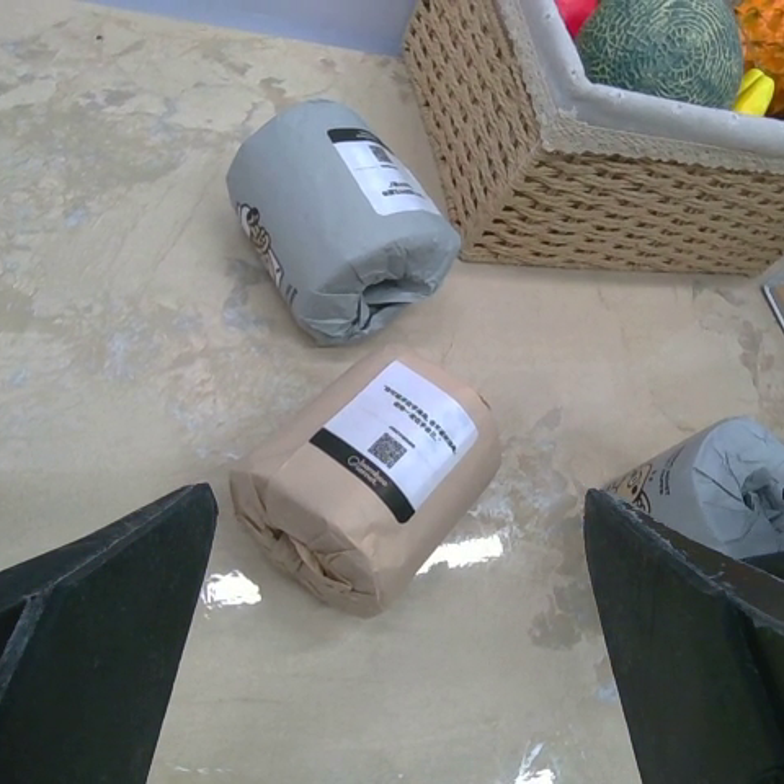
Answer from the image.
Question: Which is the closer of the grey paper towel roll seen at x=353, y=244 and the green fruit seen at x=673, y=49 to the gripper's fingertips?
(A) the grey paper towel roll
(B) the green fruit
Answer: A

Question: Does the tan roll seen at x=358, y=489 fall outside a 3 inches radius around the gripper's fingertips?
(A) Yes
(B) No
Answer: A

